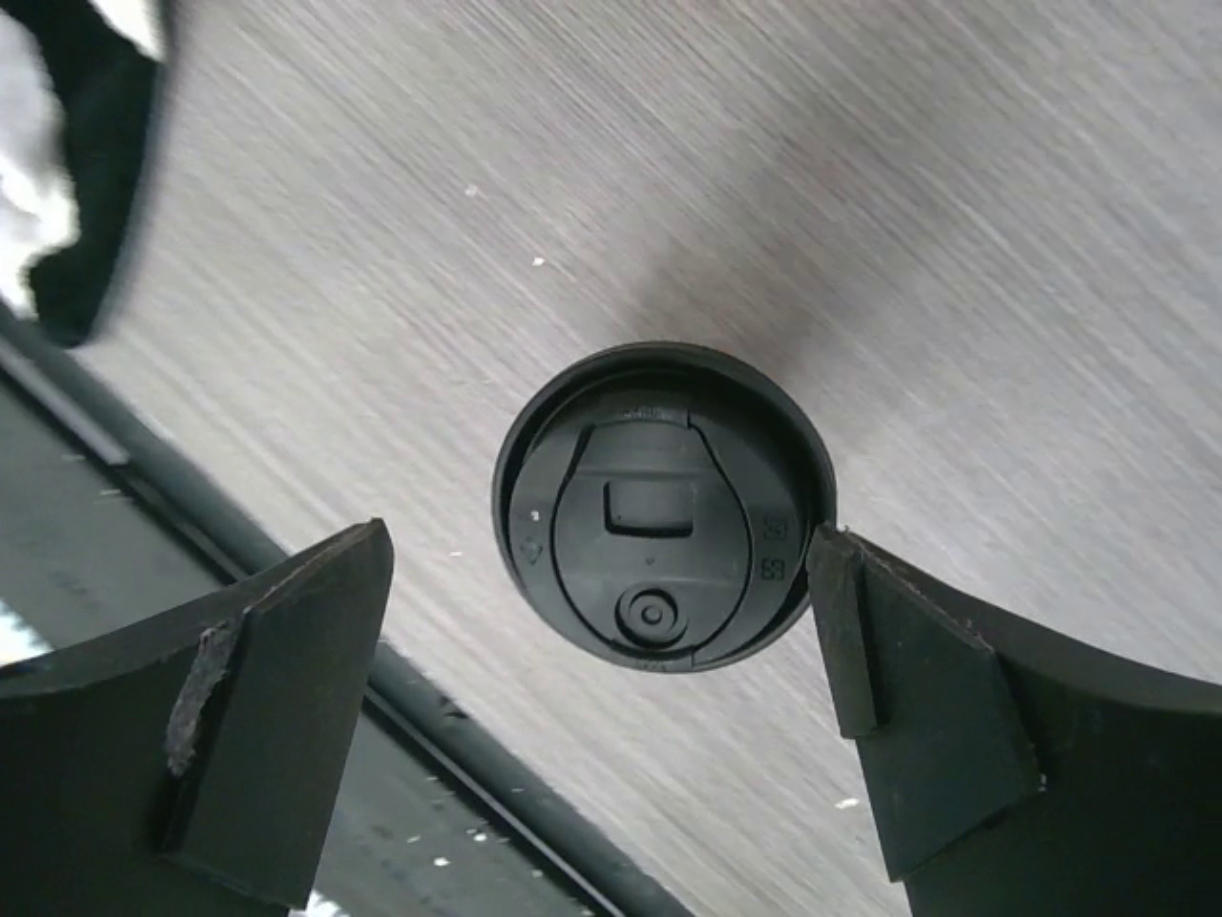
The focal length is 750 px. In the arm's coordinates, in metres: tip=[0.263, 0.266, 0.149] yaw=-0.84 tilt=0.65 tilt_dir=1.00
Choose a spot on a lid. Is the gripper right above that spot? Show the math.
Lid: at (663, 488)
Where the gripper would land: (625, 506)
Error right in the picture ≈ 0.009 m
Error up in the picture ≈ 0.005 m
Picture right, in the arm's axes = (cos(yaw), sin(yaw)) = (cos(-0.84), sin(-0.84)) = (0.667, -0.745)
Picture up, in the arm's axes = (-sin(yaw), cos(yaw)) = (0.745, 0.667)
Move = error right * picture right + error up * picture up = 0.009 * (0.667, -0.745) + 0.005 * (0.745, 0.667) = (0.010, -0.003) m
Target = tip + move = (0.263, 0.266) + (0.010, -0.003) = (0.273, 0.263) m
Length of the move = sqrt(0.010^2 + (-0.003)^2) = 0.010 m
Lined up (within 0.02 m)? 0.010 < 0.02, so yes
